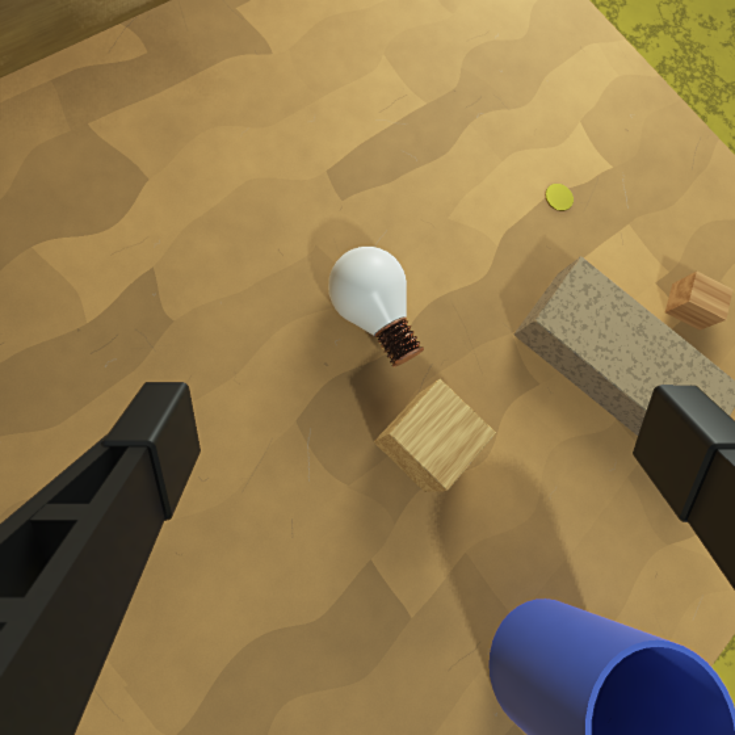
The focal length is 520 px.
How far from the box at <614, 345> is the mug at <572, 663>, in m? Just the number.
0.215

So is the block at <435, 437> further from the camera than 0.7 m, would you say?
No.

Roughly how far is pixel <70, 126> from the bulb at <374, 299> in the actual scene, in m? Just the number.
0.262

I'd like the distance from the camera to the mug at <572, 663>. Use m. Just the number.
0.266

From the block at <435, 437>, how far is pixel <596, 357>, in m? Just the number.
0.143

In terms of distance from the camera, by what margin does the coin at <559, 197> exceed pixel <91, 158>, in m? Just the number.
0.066

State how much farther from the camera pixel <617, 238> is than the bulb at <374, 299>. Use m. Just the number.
0.108

